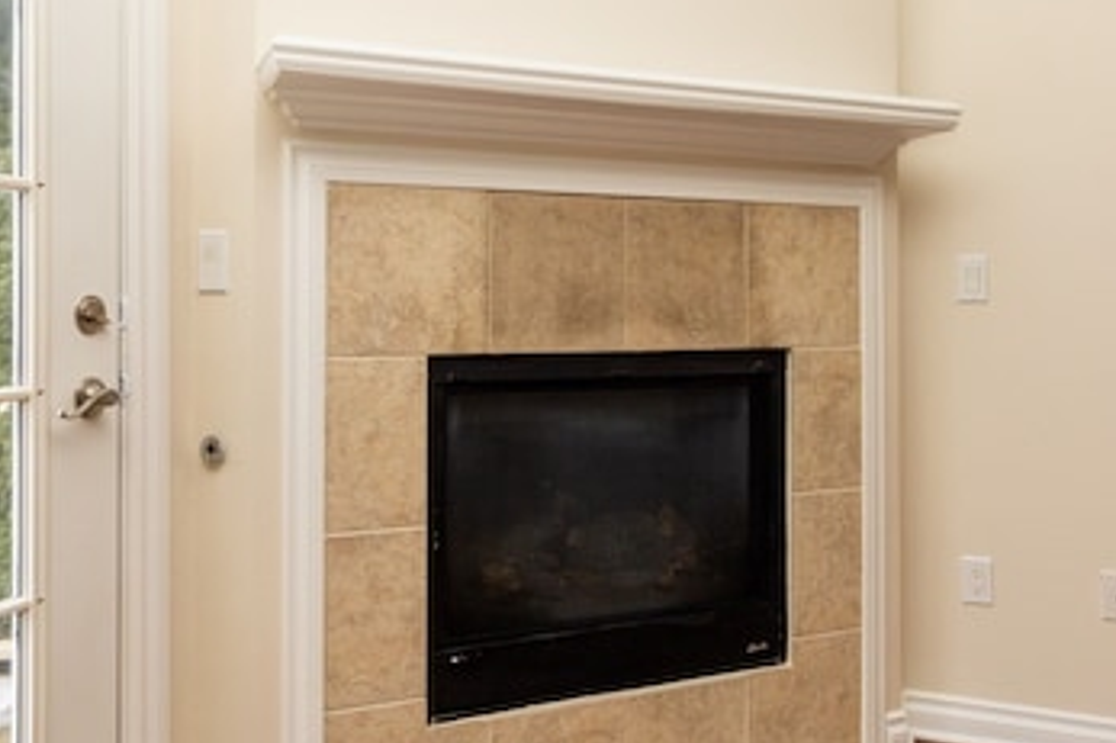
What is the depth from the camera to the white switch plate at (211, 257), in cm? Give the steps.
Edge pixels: (213, 228), (213, 295)
True size parallel to the image plane ≈ 11.8 cm
Size in the image = 295 - 228 = 67 px
Focal length ≈ 930 px
Distance from the camera = focal length × true size / size in the image = 930 × 11.8 / 67 = 163.8 cm
